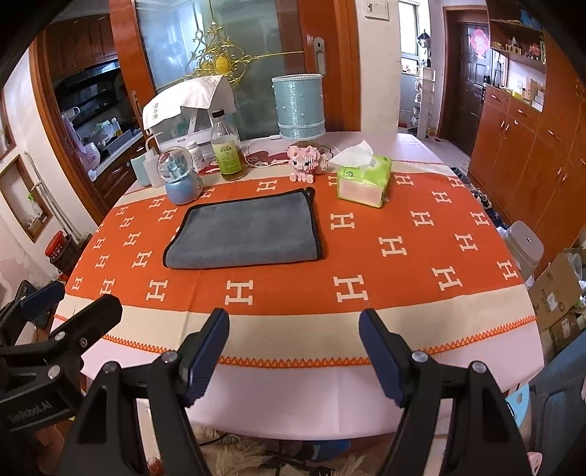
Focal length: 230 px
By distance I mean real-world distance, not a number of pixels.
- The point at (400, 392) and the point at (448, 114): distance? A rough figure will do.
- distance from the point at (400, 392) to the point at (448, 114) is roughly 358 cm
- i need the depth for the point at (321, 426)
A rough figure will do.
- Looking through the camera, the point at (321, 426) is about 21 cm away.
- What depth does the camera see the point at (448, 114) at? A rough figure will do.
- The depth of the point at (448, 114) is 214 cm.
